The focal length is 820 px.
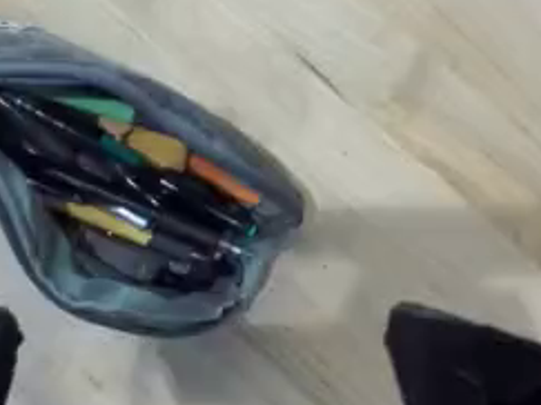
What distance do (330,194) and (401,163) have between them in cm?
4.1

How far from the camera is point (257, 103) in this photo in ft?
1.475

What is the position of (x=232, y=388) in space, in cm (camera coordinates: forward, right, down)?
(44.8, -2.1, 10.4)

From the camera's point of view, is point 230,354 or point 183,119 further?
point 230,354

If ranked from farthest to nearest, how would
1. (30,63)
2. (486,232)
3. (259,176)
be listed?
(486,232) → (259,176) → (30,63)

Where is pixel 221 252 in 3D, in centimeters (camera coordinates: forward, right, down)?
(41.4, -2.5, 2.6)

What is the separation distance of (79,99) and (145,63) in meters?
0.064

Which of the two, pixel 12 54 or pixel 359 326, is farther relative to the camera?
pixel 359 326

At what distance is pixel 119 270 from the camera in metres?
0.423

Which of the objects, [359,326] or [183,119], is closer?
[183,119]

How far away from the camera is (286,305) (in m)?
0.448

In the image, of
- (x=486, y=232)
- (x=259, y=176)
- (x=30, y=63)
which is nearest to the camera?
(x=30, y=63)

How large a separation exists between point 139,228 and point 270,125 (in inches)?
3.68

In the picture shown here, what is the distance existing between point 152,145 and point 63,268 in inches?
3.14

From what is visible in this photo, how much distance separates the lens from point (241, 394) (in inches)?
17.62

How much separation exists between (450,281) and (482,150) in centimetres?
7.1

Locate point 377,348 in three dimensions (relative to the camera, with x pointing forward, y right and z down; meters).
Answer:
(0.446, 0.058, 0.080)

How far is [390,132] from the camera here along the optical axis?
0.447m

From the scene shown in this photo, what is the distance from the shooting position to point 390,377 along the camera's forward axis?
44.5 cm

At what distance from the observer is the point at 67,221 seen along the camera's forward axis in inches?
16.30

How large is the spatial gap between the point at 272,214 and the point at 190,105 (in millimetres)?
81

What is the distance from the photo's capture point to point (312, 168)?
0.448m

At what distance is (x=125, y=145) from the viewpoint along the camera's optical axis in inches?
16.23
